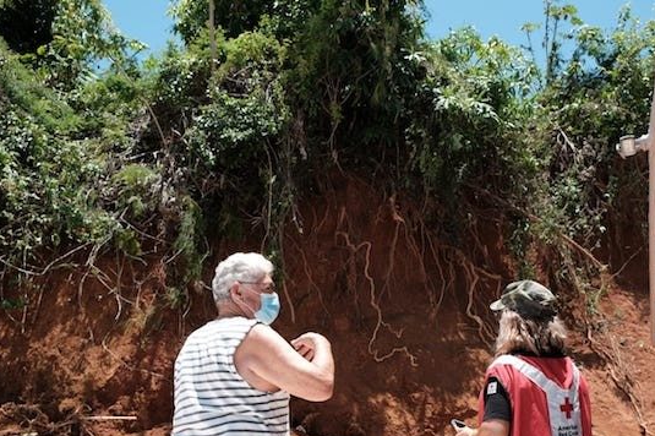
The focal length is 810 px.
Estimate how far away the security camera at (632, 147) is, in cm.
544.1
